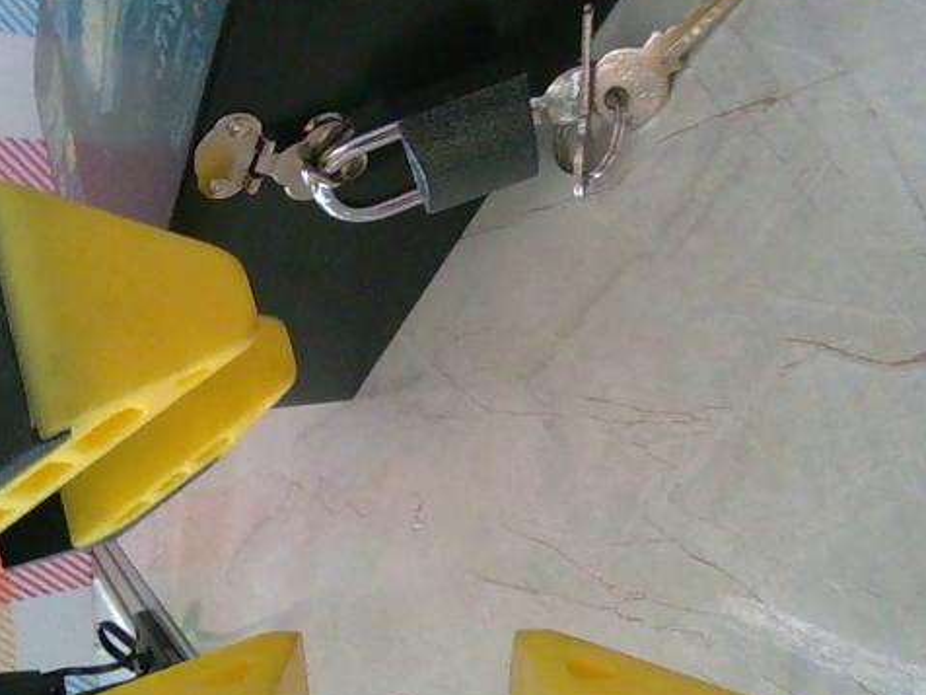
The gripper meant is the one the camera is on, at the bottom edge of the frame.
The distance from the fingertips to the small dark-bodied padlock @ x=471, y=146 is 107 millimeters.
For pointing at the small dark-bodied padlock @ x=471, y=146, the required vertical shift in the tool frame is up.
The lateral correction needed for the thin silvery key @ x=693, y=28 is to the right.
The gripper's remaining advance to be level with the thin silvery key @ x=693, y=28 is 99 millimeters.
